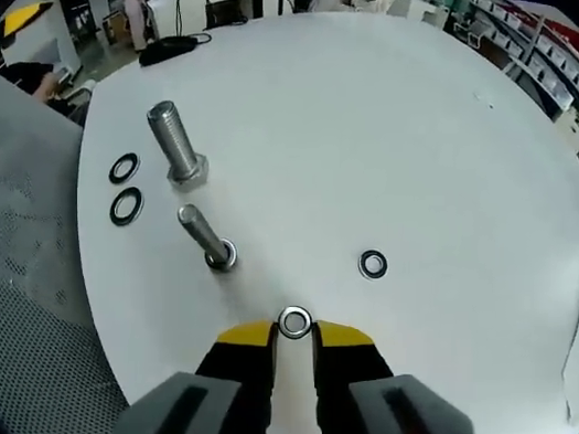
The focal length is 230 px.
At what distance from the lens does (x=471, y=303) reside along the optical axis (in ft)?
0.408

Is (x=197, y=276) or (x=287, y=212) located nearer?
(x=197, y=276)

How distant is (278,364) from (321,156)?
5.96 inches

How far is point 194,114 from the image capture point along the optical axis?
0.208 m

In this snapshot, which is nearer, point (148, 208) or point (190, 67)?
point (148, 208)

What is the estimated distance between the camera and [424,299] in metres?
0.128

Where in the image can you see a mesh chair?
[6,290]

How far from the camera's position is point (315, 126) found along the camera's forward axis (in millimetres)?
198

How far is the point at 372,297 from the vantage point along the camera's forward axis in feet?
0.427

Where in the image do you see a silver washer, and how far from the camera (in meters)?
(295, 321), 0.122 meters

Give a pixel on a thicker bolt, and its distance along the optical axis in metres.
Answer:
(175,141), 0.129 metres

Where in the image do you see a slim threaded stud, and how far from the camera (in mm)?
[204,234], 96 mm

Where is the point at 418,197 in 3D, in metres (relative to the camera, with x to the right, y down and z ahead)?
(0.103, -0.016, 0.165)

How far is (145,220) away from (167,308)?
0.230 feet

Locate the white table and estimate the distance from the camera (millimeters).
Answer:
(436,146), 196 millimeters

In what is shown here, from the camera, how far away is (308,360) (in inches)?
4.44

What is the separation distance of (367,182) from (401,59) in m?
0.317

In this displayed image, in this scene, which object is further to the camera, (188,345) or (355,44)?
(355,44)

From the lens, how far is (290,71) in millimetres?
249

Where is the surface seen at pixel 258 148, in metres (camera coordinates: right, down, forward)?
(-0.025, -0.056, 0.184)

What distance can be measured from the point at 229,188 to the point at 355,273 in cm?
10.5

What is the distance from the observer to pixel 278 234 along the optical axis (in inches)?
5.86
